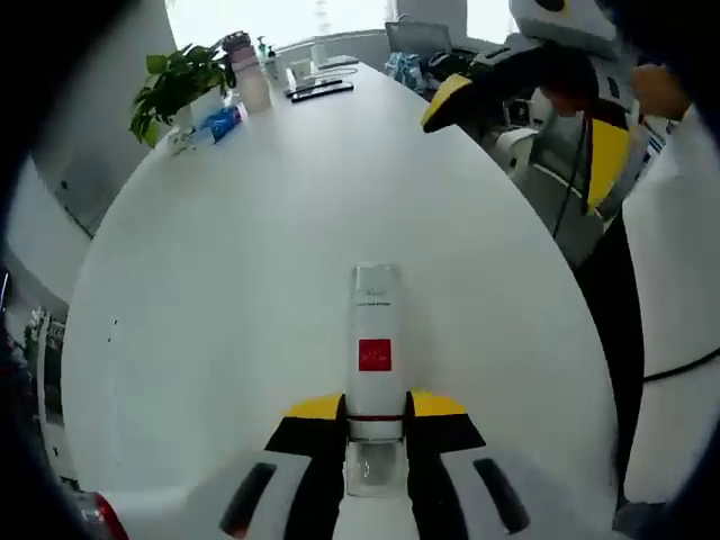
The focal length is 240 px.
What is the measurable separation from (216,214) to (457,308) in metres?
0.298

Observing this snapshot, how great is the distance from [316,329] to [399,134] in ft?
0.941

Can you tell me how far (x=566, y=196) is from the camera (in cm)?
69.5

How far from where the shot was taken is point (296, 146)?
302 millimetres

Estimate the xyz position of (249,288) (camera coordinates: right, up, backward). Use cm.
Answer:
(-10.9, -0.3, -19.4)

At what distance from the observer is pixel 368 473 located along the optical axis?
122mm

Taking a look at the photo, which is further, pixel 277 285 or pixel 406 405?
pixel 277 285

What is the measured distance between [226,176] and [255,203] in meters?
0.125

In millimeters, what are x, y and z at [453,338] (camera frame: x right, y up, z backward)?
(59, -38, -160)

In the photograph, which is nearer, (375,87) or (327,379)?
(327,379)

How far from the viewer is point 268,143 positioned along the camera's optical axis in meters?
0.326

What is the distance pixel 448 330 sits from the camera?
0.163 metres

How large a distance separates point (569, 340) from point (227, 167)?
503 millimetres

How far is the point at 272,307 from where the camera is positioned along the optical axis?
0.603ft

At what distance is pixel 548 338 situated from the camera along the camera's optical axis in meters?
0.148

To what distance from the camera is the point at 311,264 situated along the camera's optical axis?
199 millimetres

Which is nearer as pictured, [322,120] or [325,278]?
[325,278]
